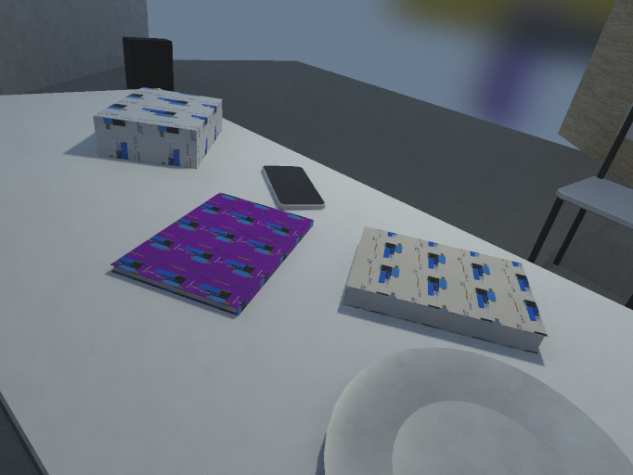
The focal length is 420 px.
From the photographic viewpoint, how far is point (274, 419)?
1.041 ft

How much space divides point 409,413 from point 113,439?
0.215m

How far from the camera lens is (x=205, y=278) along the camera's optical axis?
438 mm

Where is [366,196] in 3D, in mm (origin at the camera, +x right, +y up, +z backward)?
(83, 69, -699)

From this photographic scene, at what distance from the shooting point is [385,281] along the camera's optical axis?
17.67 inches

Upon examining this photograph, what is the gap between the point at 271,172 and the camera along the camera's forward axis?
2.324ft

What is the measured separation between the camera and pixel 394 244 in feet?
1.708

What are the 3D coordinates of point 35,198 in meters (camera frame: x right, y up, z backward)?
(-0.352, 0.049, -0.548)

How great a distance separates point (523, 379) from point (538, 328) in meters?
0.071

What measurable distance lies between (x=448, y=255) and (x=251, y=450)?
32.9 centimetres

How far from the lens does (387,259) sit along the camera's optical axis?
0.488 meters

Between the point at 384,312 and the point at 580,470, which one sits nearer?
the point at 580,470

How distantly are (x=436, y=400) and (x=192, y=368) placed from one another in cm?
20.3

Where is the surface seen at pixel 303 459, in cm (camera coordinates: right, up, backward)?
(-0.9, -15.5, -29.3)

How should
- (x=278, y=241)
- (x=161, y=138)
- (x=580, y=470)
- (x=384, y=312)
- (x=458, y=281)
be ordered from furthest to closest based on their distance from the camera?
(x=161, y=138), (x=278, y=241), (x=458, y=281), (x=384, y=312), (x=580, y=470)

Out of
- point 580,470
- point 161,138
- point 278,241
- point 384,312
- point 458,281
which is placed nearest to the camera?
point 580,470

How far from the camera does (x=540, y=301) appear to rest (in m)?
0.502

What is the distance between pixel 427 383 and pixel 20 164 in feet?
2.044

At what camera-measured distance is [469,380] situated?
36.2 centimetres

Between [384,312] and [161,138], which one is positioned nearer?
[384,312]

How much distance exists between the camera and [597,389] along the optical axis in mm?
387

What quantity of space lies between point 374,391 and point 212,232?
28.2 cm

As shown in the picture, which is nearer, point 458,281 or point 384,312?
point 384,312
